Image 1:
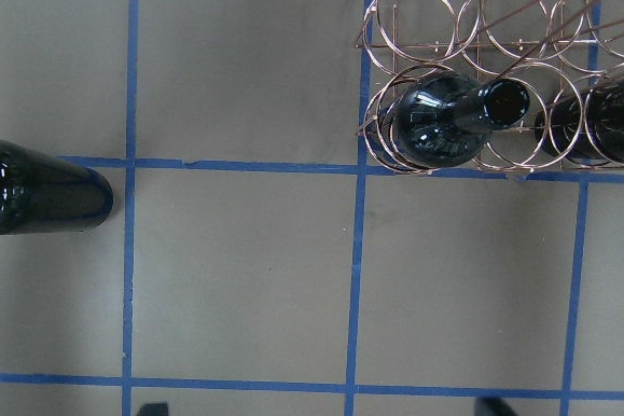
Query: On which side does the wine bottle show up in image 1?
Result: Right.
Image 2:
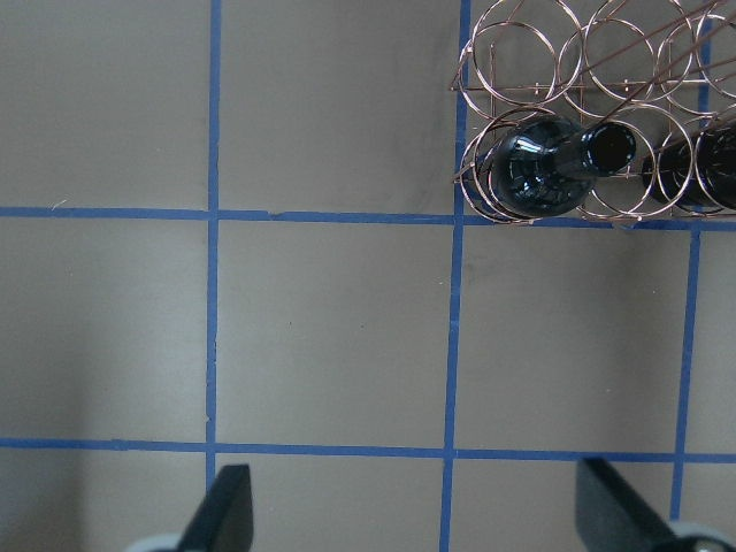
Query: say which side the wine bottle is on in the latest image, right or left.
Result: Right.
